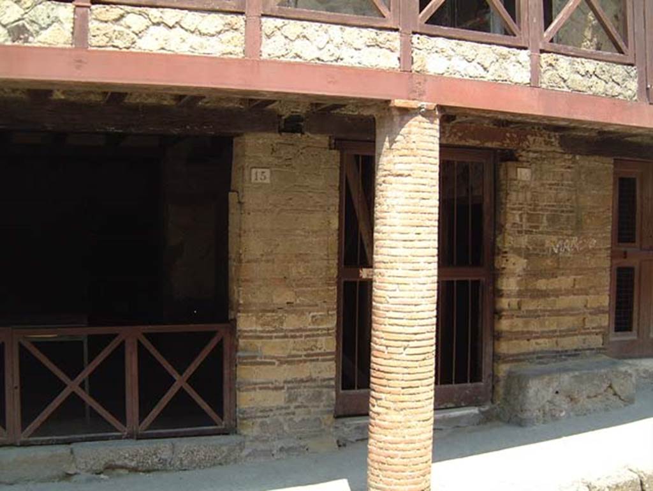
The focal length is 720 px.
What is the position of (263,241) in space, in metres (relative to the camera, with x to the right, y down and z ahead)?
(-0.62, -0.04, 7.08)

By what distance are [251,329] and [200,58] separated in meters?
3.00

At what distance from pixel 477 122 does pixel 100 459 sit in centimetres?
500

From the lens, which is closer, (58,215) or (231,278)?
(231,278)

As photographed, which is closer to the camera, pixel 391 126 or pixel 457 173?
pixel 391 126

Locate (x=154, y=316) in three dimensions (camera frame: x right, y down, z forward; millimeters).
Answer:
(-2889, 1190, 12047)

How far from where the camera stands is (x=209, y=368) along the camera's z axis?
9.48 metres

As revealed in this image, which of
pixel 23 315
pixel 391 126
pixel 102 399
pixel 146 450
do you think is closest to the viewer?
pixel 391 126

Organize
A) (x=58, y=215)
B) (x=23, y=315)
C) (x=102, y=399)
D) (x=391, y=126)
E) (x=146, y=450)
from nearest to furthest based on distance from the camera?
(x=391, y=126)
(x=146, y=450)
(x=102, y=399)
(x=23, y=315)
(x=58, y=215)

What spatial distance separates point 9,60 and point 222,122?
7.65 feet

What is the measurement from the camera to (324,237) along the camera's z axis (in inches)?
288

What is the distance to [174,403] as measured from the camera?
808cm

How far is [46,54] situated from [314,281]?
3.49 meters

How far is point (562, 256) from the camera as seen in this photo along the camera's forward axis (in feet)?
28.4

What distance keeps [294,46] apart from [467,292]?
13.8ft

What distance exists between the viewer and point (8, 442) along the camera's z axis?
6.60 m

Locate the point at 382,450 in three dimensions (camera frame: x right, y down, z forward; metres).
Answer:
(0.43, 1.57, 5.49)

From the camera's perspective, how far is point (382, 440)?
5.49 metres

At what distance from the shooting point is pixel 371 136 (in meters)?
7.25

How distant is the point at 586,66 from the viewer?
6.26m

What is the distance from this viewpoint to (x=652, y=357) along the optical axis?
990 cm

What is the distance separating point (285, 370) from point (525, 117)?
333cm

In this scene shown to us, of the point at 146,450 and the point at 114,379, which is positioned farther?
the point at 114,379
